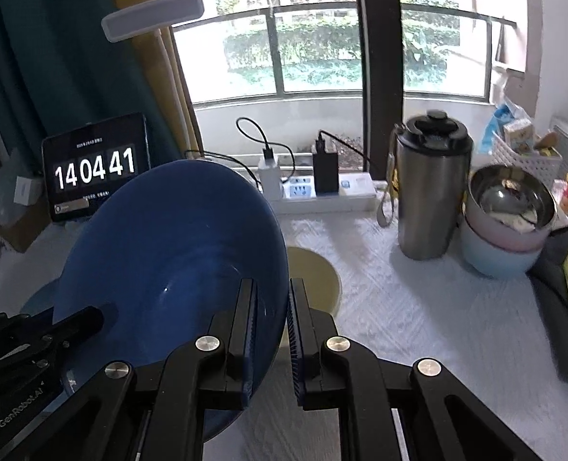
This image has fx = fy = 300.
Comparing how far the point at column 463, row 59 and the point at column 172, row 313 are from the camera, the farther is the point at column 463, row 59.
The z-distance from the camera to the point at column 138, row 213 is 0.177 m.
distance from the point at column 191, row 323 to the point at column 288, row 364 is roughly 0.140 m
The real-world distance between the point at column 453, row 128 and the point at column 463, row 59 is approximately 1.962 m.
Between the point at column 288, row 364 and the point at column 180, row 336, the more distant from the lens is the point at column 288, row 364.
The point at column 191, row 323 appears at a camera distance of 0.168 m.
